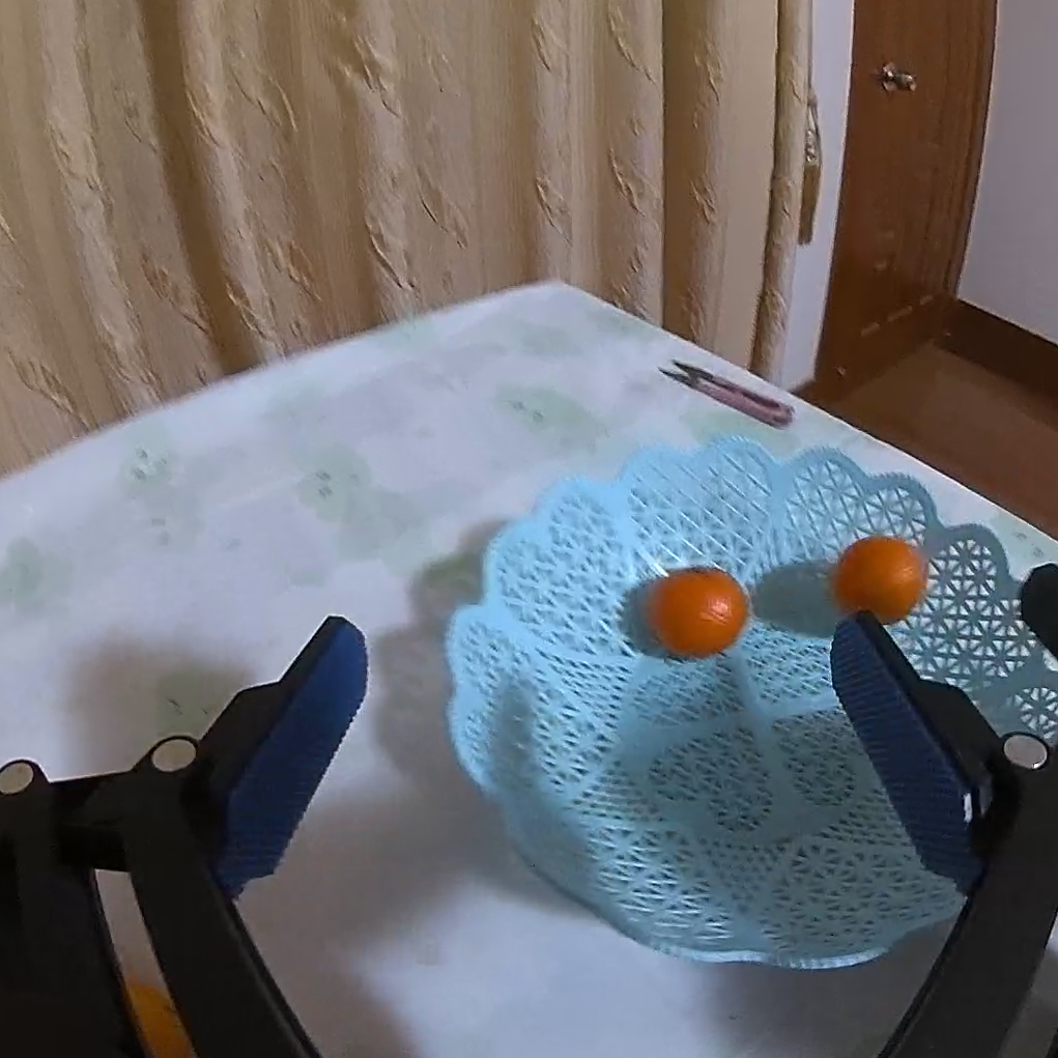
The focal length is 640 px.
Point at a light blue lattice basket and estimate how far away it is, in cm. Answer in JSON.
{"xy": [711, 805], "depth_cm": 19.2}
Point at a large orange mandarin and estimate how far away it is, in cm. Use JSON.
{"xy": [694, 609], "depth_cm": 23.1}
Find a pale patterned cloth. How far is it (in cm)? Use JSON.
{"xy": [89, 604], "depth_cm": 25.3}
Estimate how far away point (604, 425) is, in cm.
38.6
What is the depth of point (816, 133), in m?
1.126
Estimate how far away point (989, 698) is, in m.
0.189
